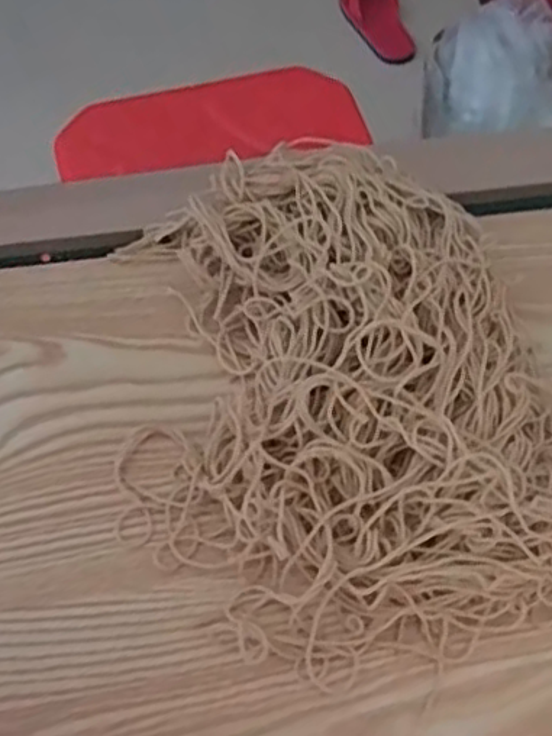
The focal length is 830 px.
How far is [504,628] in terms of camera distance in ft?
1.198

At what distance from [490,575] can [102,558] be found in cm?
18.2

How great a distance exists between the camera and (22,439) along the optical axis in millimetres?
427

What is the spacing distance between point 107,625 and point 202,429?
0.106 meters

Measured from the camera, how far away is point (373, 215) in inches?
16.67

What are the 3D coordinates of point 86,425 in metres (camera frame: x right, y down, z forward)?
(-0.096, 0.030, 0.428)

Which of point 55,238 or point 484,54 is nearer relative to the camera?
point 55,238

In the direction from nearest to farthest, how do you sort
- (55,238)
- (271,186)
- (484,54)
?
(271,186), (55,238), (484,54)

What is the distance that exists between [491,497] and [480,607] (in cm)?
5.1

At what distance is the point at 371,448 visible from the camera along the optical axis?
38.1 centimetres

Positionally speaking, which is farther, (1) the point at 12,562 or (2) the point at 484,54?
(2) the point at 484,54

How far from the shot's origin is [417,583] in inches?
14.02

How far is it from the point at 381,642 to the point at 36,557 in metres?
0.168

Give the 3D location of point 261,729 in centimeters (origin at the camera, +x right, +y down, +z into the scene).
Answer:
(-0.6, 15.7, 35.2)

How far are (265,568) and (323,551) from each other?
1.50 inches

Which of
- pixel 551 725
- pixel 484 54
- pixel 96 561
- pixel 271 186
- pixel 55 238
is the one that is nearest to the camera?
pixel 551 725

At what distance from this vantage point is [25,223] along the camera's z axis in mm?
501

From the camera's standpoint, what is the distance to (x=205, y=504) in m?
0.402

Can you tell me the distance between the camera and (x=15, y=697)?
36.4 centimetres

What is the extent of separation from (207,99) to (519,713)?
630 millimetres

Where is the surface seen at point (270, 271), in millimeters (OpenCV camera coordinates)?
(-3, -50, 441)

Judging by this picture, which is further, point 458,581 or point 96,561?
point 96,561

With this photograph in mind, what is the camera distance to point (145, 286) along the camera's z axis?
18.55 inches
